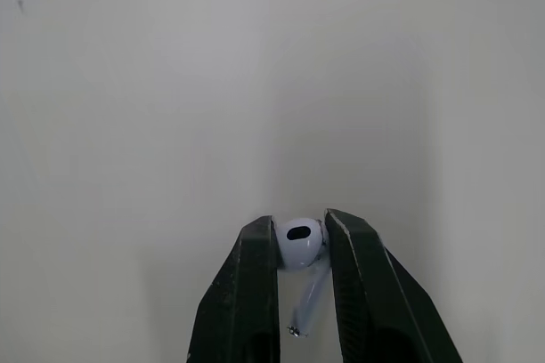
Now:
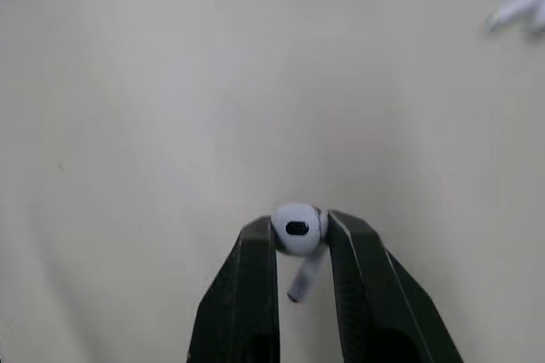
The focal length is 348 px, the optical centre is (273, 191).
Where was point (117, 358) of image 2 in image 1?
[8, 265]
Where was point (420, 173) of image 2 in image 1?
[505, 100]
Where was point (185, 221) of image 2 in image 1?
[157, 83]
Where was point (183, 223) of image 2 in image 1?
[152, 86]
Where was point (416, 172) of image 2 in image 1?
[500, 96]
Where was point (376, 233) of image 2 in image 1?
on the gripper
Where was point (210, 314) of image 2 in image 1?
on the gripper
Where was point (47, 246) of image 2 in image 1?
out of view
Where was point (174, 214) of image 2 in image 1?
[142, 70]
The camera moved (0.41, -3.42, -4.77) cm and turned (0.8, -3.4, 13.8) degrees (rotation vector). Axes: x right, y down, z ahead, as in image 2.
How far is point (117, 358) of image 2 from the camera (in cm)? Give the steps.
Match in image 1: (8, 265)
Lens distortion: small
Corrected for the turn = (8, 265) rotated by (-0.8, 3.4, -13.8) degrees = (63, 324)
Parallax in x = 63 - 117 = -54 px
Pixels from centre = 63 - 273 = -210 px
Depth = (focal length × move right - pixels from centre × move ahead) / parallax = (348 × 0.41 - (-210) × (-4.77)) / (-54) = (142.68 - 1001.7) / (-54) = -859.02 / (-54) = 15.9 cm
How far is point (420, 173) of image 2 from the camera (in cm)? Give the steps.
Match in image 1: (505, 100)
Lens distortion: small
Corrected for the turn = (505, 100) rotated by (-0.8, 3.4, -13.8) degrees = (505, 45)
Parallax in y = 45 - 173 = -128 px
Pixels from centre = 45 - 191 = -146 px
Depth = (focal length × move down - pixels from centre × move ahead) / parallax = (348 × (-3.42) - (-146) × (-4.77)) / (-128) = (-1190.16 - 696.42) / (-128) = -1886.58 / (-128) = 14.7 cm
